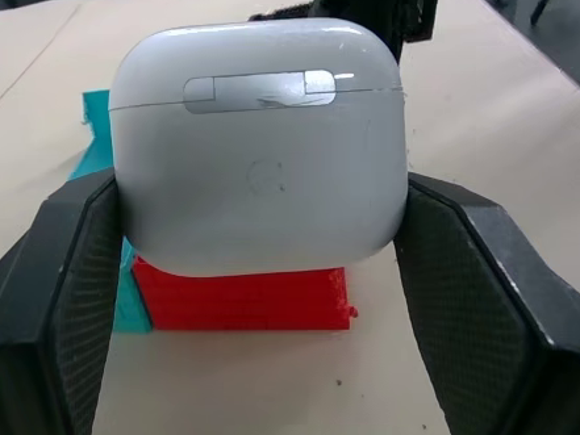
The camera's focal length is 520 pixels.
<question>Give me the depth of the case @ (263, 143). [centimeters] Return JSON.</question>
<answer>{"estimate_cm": 8.6}</answer>
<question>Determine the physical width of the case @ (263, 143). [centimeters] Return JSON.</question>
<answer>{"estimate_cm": 5.1}</answer>
